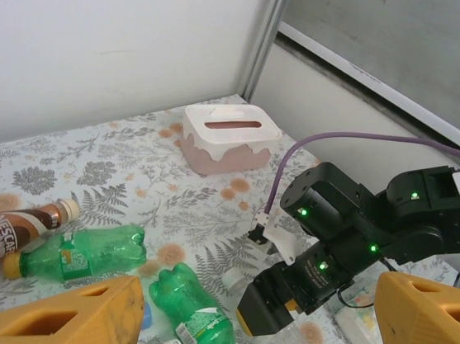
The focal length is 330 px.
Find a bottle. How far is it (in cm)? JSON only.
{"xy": [89, 252], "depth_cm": 39.7}
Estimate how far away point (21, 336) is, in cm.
6.3
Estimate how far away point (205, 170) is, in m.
0.63
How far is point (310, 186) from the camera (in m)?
0.33
